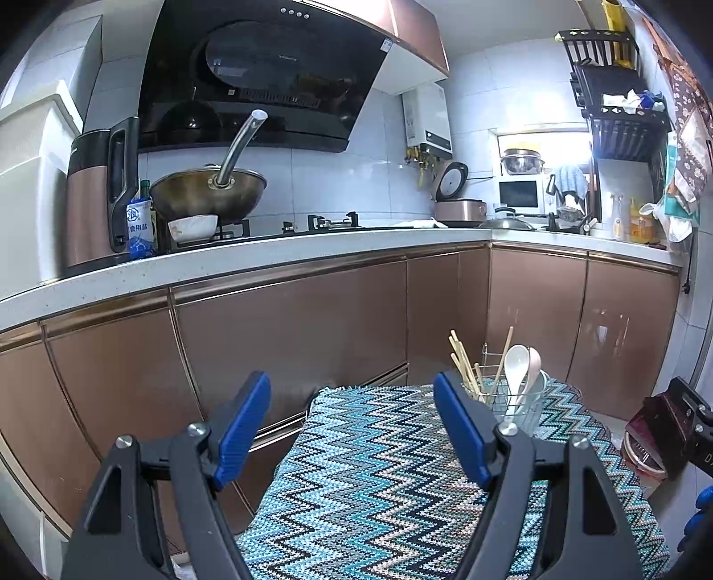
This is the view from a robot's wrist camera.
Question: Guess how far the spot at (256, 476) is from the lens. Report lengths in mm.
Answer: around 501 millimetres

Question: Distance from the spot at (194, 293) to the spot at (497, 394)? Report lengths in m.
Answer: around 0.495 metres

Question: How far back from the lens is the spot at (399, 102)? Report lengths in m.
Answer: around 1.337 metres

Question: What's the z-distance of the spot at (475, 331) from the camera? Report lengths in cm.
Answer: around 109.0 centimetres

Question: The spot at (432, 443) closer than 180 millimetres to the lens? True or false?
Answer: false

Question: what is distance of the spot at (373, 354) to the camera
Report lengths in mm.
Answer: around 689 millimetres

